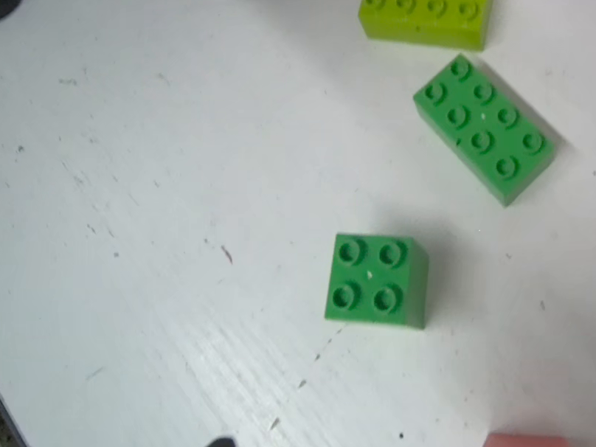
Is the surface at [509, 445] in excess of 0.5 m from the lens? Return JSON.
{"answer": false}

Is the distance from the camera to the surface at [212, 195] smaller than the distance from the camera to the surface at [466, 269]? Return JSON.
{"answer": false}

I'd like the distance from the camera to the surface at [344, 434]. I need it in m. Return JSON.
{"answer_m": 0.222}

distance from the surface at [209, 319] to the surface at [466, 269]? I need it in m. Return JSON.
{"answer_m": 0.123}

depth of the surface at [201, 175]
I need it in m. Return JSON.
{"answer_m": 0.283}

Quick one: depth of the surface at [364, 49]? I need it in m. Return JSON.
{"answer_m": 0.265}

